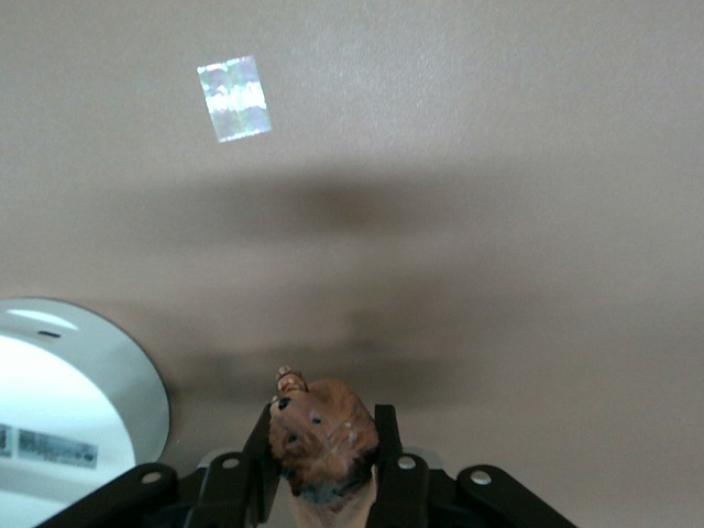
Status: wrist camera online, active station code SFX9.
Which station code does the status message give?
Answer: The active station code is SFX9.
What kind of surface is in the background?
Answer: The background is a plain, smooth, greyish-beige surface.
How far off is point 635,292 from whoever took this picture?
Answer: 0.20 m
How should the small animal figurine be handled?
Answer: Grip it gently and keep it steady.
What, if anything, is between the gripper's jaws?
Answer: A small brown animal figurine is between the gripper's jaws.
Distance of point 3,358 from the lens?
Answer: 0.17 m
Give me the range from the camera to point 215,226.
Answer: 0.19 m
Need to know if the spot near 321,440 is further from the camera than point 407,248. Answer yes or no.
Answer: no
